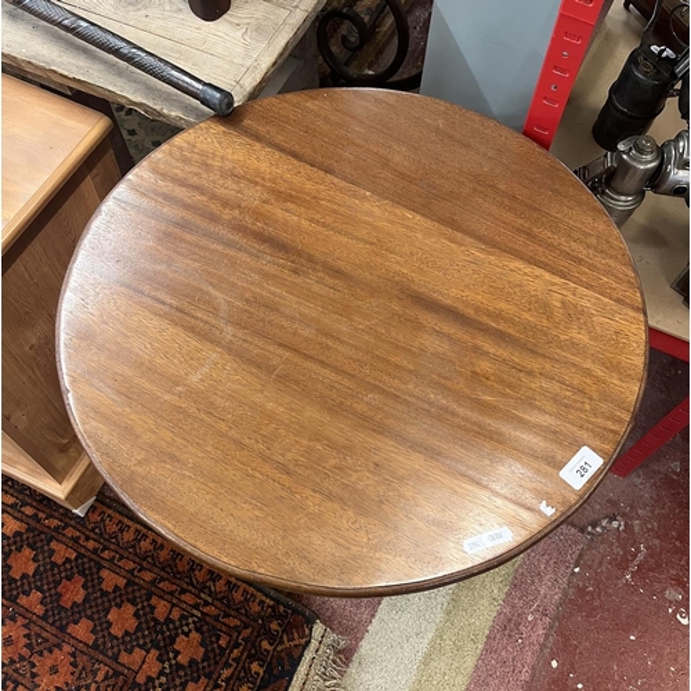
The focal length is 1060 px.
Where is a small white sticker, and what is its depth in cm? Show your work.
Location: (487, 539)
Edges: (463, 547), (510, 532)
Span in the image = √((510 − 463)² + (547 − 532)²) = 49 px
True span ≈ 4.1 cm
Depth = focal length × true span / span in the image = 1060 × 4.1 / 49 = 88.7 cm
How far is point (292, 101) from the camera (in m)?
1.089
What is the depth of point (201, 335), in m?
0.961
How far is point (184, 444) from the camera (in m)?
0.913
